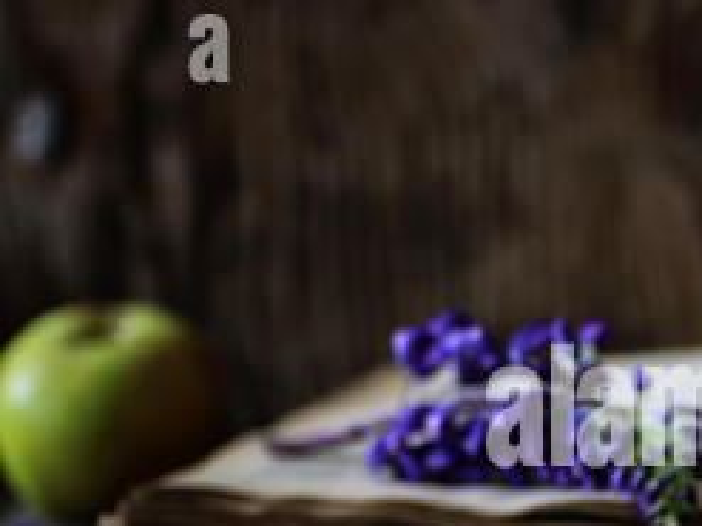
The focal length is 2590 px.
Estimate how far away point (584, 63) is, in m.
0.858
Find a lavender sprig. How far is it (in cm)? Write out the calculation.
Position in the image: (473, 419)
Endpoints: (274, 436), (700, 459)
Apparent size = sqrt((700 - 274)^2 + (459 - 436)^2) = 427 px
Real size: about 11.2 cm
Depth = focal length * real size / apparent size = 2590 * 11.2 / 427 = 67.9 cm
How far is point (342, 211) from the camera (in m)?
0.887
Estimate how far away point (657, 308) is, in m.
0.871
